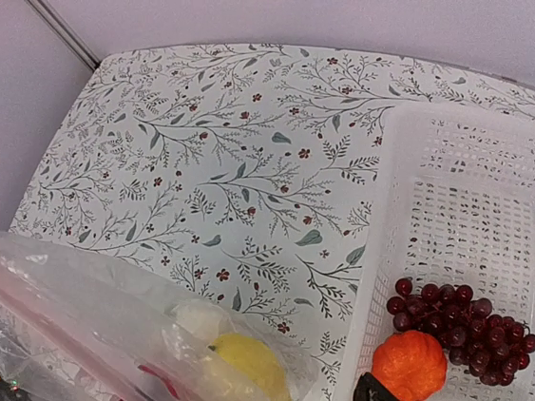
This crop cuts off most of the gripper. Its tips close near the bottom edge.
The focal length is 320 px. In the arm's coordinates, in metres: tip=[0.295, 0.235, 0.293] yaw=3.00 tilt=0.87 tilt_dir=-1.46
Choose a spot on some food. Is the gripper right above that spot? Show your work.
Food: pixel (409, 363)
Going straight down, the gripper lands at: (326, 360)
Gap right in the picture ≈ 0.083 m
Gap up in the picture ≈ -0.008 m
Picture right, in the arm's axes = (cos(yaw), sin(yaw)) = (cos(3.00), sin(3.00)) = (-0.990, 0.141)
Picture up, in the arm's axes = (-sin(yaw), cos(yaw)) = (-0.141, -0.990)
Move = gap right * picture right + gap up * picture up = 0.083 * (-0.990, 0.141) + (-0.008) * (-0.141, -0.990) = (-0.081, 0.020) m
Target = tip + move = (0.295, 0.235) + (-0.081, 0.020) = (0.214, 0.255) m
Length of the move = sqrt((-0.081)^2 + 0.020^2) = 0.083 m
Lined up (within 0.02 m)? 0.083 >= 0.02, so no
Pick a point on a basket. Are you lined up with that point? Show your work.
Basket: pixel (464, 209)
Going straight down, the gripper lands at: (326, 360)
Gap right in the picture ≈ 0.193 m
Gap up in the picture ≈ 0.160 m
Picture right, in the arm's axes = (cos(yaw), sin(yaw)) = (cos(3.00), sin(3.00)) = (-0.990, 0.141)
Picture up, in the arm's axes = (-sin(yaw), cos(yaw)) = (-0.141, -0.990)
Move = gap right * picture right + gap up * picture up = 0.193 * (-0.990, 0.141) + 0.160 * (-0.141, -0.990) = (-0.214, -0.131) m
Target = tip + move = (0.295, 0.235) + (-0.214, -0.131) = (0.081, 0.104) m
Length of the move = sqrt((-0.214)^2 + (-0.131)^2) = 0.251 m
Lined up (within 0.02 m)? 0.251 >= 0.02, so no
